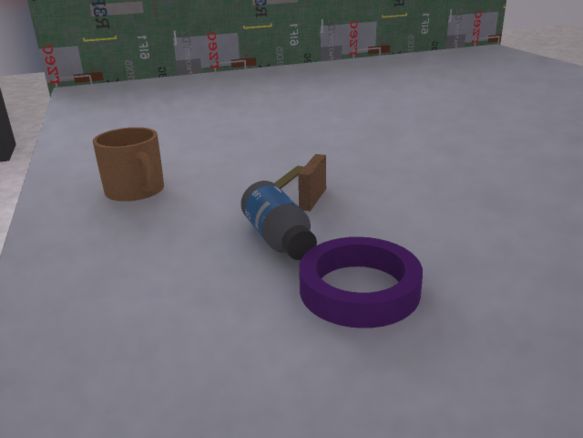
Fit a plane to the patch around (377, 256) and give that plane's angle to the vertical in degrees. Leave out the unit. 0
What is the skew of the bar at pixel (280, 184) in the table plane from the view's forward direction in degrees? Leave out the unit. 29
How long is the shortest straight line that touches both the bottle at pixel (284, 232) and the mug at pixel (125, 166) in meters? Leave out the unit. 0.118
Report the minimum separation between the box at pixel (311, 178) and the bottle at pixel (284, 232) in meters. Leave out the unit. 0.023
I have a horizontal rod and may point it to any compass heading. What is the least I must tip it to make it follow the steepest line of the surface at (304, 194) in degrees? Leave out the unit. 90
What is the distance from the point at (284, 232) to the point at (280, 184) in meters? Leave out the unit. 0.181
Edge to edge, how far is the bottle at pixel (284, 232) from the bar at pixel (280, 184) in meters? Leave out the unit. 0.072
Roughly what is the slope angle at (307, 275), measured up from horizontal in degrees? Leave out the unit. 1
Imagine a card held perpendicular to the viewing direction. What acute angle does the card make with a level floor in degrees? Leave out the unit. 63
